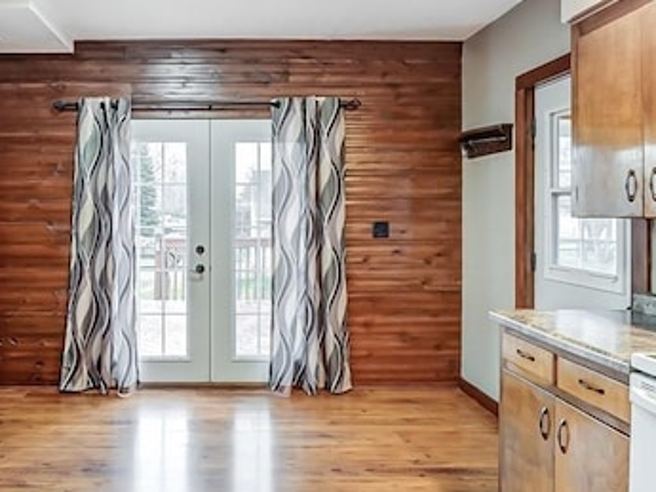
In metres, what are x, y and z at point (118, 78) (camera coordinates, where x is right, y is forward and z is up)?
(-1.53, 4.77, 1.23)

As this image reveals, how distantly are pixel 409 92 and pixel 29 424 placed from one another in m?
3.51

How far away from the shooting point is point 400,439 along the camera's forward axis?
408 cm

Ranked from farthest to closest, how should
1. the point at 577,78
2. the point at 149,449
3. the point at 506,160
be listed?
the point at 506,160 → the point at 149,449 → the point at 577,78

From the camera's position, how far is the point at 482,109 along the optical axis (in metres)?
4.85

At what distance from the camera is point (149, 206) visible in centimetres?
489

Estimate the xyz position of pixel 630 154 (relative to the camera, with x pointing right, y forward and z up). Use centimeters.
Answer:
(109, 267, 34)

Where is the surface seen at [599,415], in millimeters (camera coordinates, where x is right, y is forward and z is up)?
(821, 2266, -518)

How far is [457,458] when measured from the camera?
3817 mm

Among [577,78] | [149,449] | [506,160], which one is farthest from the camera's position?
[506,160]

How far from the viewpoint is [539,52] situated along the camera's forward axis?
4004 millimetres

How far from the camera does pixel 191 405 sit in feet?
14.9

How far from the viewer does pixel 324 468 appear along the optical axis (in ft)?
11.7

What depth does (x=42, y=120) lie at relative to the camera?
15.5ft

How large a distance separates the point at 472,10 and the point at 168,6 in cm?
188

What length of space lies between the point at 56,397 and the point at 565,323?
3.42 meters

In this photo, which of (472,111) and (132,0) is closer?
(132,0)

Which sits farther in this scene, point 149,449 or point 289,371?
point 289,371

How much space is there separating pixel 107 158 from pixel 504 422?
3.14m

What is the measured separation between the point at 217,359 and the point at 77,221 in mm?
1463

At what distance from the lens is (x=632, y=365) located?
2095 millimetres

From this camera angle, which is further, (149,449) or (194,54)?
(194,54)

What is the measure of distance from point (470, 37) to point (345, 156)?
122cm
